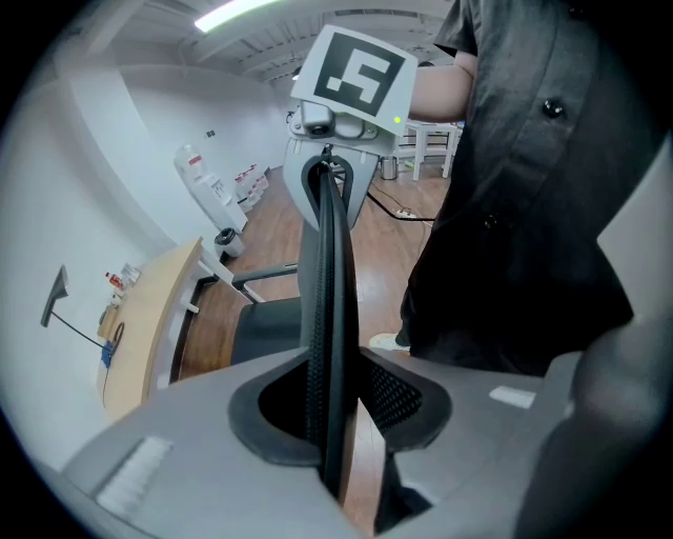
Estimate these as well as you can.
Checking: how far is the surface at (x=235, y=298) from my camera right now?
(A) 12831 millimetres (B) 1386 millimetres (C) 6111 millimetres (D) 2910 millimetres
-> B
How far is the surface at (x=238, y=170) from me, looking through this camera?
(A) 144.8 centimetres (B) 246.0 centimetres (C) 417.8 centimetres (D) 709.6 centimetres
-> B
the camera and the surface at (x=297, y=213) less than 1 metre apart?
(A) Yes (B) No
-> B
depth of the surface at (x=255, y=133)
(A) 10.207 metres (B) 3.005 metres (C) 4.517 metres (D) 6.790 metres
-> B
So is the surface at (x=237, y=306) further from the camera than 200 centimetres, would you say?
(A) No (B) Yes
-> A
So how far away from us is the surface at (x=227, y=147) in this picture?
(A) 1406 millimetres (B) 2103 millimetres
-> B
